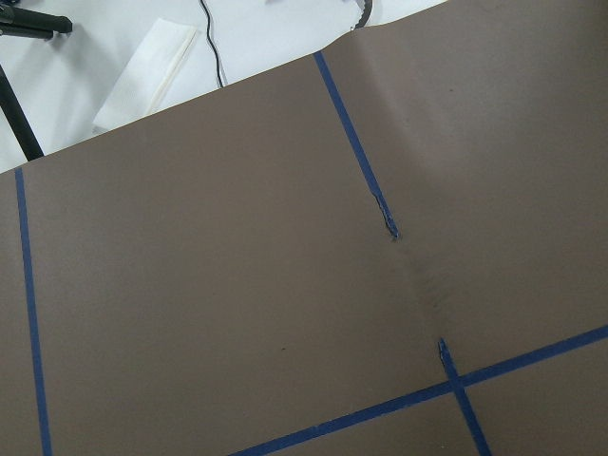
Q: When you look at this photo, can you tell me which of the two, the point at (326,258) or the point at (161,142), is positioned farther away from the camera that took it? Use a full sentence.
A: When the point at (326,258) and the point at (161,142) are compared by camera distance, the farther is the point at (161,142).
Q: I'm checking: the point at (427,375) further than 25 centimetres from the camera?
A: Yes.
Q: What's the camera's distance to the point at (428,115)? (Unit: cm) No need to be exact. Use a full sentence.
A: From where the picture was taken, the point at (428,115) is about 49 centimetres away.
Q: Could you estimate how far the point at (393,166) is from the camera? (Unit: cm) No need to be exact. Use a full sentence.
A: Looking through the camera, the point at (393,166) is about 48 centimetres away.
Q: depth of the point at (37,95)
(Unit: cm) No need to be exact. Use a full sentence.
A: The z-distance from the camera to the point at (37,95) is 74 centimetres.
